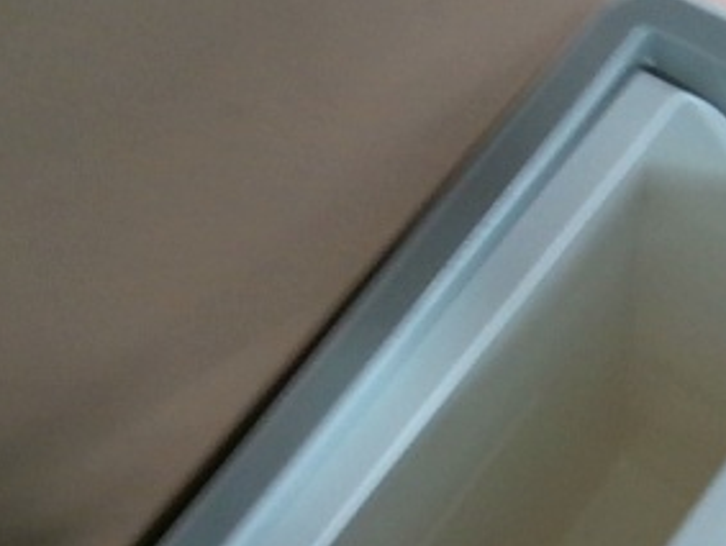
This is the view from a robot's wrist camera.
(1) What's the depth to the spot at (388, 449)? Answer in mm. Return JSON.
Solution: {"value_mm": 191}
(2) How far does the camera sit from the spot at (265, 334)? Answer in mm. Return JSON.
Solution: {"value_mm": 194}
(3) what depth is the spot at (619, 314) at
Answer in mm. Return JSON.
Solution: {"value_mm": 269}
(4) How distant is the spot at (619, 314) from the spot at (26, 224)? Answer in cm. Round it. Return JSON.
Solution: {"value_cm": 18}
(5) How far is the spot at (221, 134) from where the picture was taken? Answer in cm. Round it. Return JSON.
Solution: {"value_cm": 15}
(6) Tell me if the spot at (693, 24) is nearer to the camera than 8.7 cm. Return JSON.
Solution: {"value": false}
